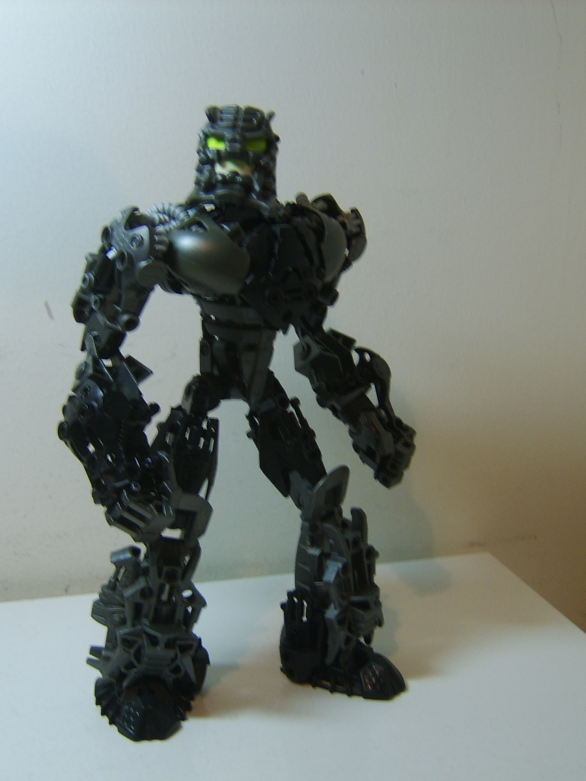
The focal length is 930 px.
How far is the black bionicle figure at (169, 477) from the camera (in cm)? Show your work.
Endpoints: (224, 107), (297, 683)
Real size: about 26.3 cm
Apparent size = sqrt((297 - 224)^2 + (683 - 107)^2) = 581 px
Depth = focal length * real size / apparent size = 930 * 26.3 / 581 = 42.1 cm
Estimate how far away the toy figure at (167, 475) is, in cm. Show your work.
Endpoints: (226, 104), (306, 684)
Real size: about 26.5 cm
Apparent size = sqrt((306 - 226)^2 + (684 - 104)^2) = 585 px
Depth = focal length * real size / apparent size = 930 * 26.5 / 585 = 42.1 cm
